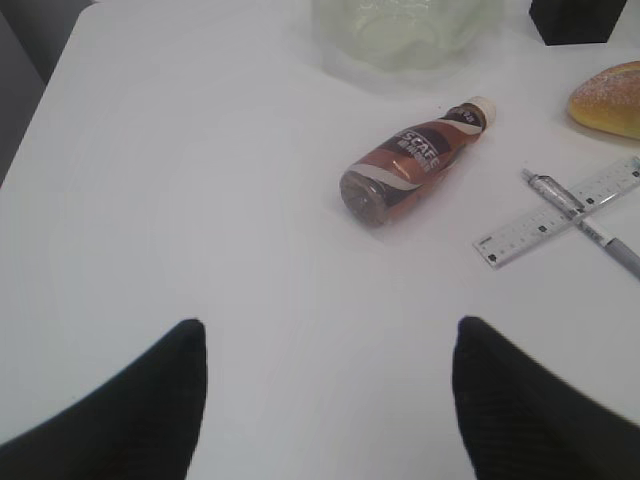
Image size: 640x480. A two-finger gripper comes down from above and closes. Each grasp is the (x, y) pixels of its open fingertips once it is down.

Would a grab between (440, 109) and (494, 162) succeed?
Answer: No

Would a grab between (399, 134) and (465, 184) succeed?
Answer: Yes

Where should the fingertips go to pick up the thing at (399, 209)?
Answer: [[420, 120], [479, 174]]

